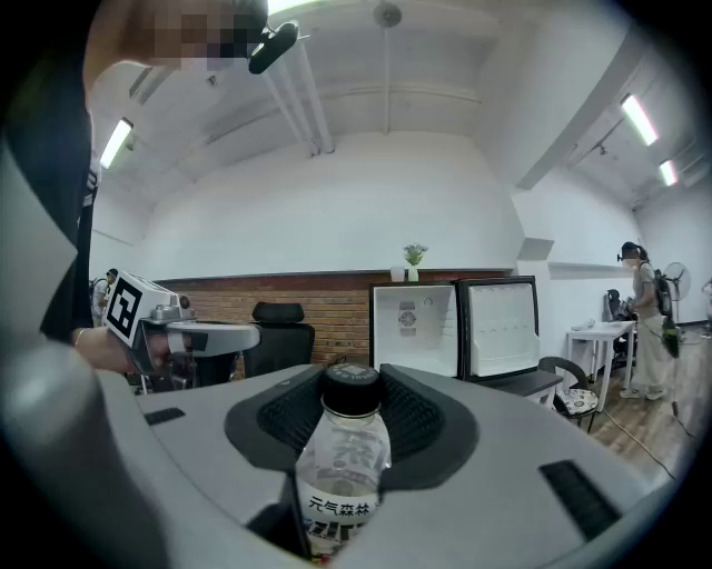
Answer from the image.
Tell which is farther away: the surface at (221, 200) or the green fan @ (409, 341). Not visible.
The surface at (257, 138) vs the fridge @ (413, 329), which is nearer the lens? The fridge @ (413, 329).
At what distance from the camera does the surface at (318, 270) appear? 4.5 feet.
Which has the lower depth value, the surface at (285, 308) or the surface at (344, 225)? The surface at (285, 308).
